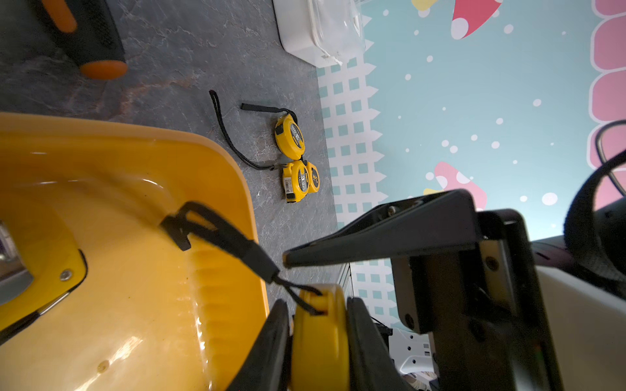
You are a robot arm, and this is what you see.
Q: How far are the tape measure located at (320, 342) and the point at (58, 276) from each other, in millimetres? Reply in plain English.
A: Straight-line distance, the tape measure located at (320, 342) to the point at (58, 276): 126 millimeters.
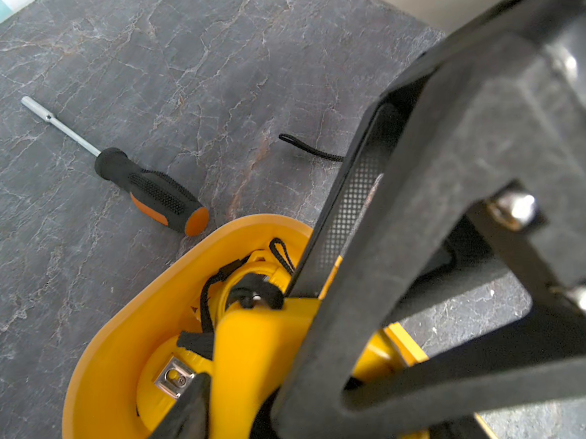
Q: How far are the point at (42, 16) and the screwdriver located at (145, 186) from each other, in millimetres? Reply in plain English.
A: Straight-line distance, the point at (42, 16) to the screwdriver located at (145, 186): 229 millimeters.
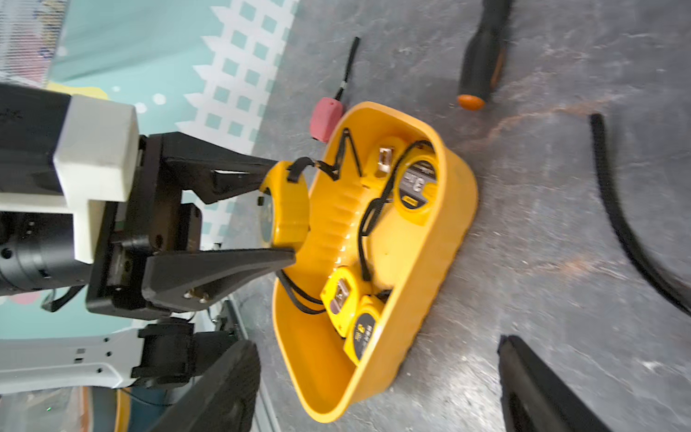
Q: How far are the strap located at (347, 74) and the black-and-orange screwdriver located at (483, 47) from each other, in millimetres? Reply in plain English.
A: Straight-line distance, the strap located at (347, 74) to the black-and-orange screwdriver located at (483, 47): 245 millimeters.
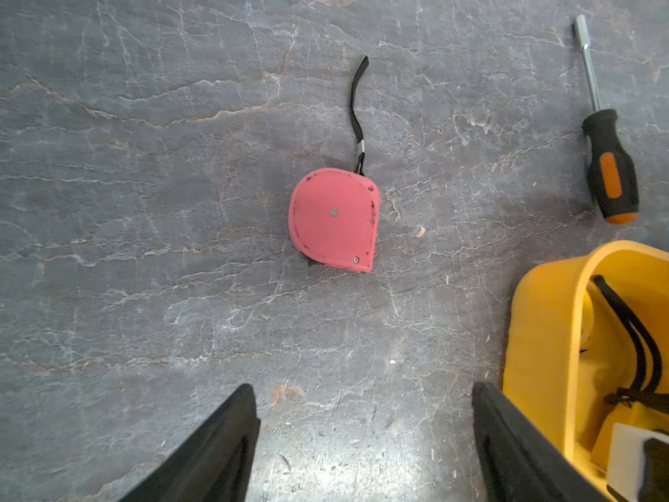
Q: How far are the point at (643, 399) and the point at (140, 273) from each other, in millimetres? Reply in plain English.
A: Straight-line distance, the point at (643, 399) to the point at (140, 273): 359 millimeters.
